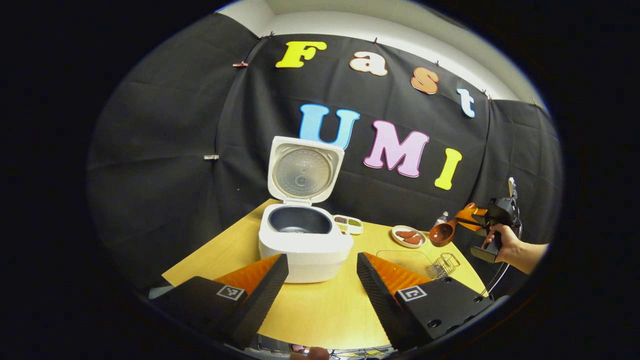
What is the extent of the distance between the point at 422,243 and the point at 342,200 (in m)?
0.536

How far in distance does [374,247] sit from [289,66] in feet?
3.938

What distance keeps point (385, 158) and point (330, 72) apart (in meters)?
0.659

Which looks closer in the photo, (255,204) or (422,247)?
(422,247)

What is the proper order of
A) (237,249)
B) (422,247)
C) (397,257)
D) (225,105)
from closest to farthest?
(237,249) → (397,257) → (422,247) → (225,105)

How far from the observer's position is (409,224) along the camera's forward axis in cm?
89.5

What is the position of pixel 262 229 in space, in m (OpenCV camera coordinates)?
(-0.161, 0.144, 0.404)

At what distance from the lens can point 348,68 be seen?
694mm

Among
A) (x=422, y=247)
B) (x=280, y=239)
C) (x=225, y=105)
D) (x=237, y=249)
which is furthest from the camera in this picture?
(x=225, y=105)

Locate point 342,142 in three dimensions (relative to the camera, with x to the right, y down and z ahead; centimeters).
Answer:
(12.1, -25.7, 84.0)

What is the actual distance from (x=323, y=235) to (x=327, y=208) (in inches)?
22.92

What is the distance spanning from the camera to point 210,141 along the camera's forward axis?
2.473 feet

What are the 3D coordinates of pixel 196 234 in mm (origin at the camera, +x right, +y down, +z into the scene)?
(-790, 367, 745)

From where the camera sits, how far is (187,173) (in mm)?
641

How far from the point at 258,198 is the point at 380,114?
3.083 feet

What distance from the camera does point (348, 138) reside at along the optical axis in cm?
83.2

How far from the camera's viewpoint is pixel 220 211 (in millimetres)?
938

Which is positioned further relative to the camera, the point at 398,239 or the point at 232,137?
the point at 232,137

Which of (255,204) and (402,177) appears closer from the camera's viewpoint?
(402,177)

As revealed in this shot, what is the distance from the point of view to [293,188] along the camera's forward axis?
22.70 inches

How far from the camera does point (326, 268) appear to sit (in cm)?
35.1

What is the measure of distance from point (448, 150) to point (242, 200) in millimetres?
1391

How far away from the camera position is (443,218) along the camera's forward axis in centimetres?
71.9
